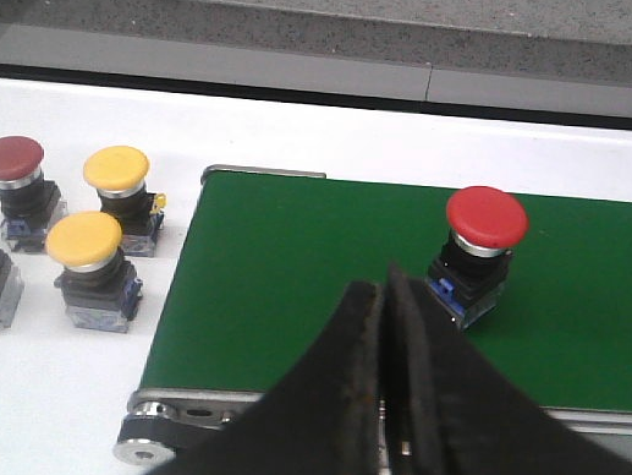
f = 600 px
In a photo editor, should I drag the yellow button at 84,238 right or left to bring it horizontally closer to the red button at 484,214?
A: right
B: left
A

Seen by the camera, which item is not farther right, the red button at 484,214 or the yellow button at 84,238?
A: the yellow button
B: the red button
A

